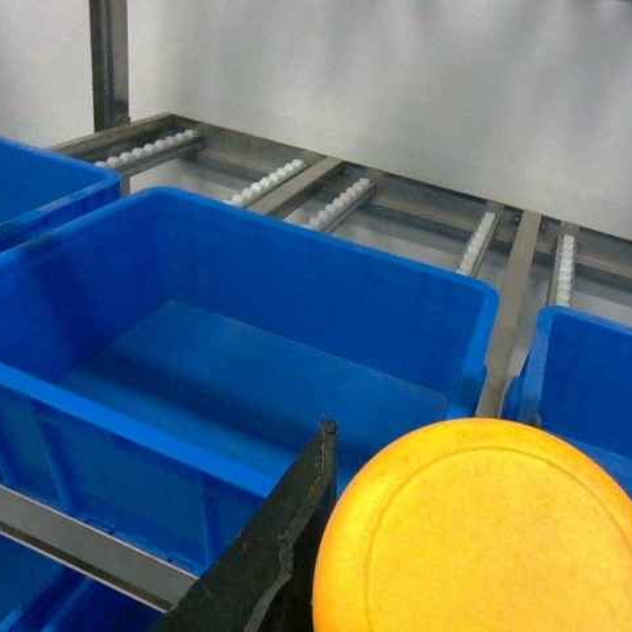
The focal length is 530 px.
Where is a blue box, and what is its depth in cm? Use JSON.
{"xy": [149, 356], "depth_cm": 61.5}
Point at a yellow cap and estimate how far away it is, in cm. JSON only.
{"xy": [477, 526], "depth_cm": 6.3}
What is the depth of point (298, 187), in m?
1.04
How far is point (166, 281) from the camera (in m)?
0.68
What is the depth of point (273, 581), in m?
0.06
